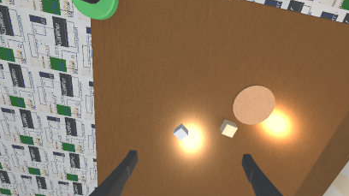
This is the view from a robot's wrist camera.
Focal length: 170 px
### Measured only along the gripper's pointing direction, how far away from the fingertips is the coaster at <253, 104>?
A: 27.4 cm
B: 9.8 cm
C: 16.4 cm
A

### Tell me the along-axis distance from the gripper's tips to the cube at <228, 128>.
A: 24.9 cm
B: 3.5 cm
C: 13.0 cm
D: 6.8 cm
A

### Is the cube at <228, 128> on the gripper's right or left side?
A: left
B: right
B

